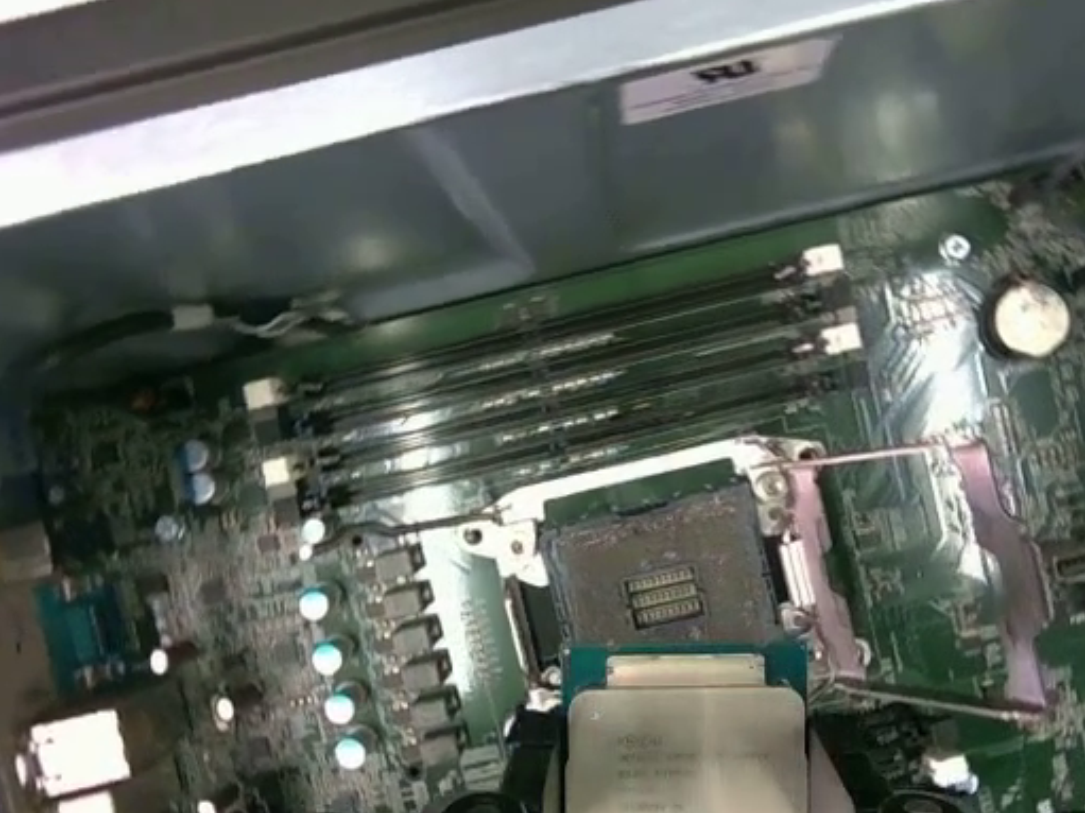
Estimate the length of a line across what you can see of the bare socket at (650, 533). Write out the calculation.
Real size ≈ 9.3 cm
Edges: (484, 510), (824, 558)
Size in pixels = √((824 - 484)² + (558 - 510)²) = 343 px
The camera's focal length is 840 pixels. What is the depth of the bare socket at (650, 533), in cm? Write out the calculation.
Depth = focal length × real size / size in pixels = 840 × 9.3 / 343 = 22.8 cm
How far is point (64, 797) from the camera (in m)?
0.206
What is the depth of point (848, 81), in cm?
13.2
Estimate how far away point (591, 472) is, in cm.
23.2
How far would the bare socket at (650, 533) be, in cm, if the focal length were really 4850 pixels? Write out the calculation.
Depth = focal length × real size / size in pixels = 4850 × 9.3 / 343 = 131.5 cm
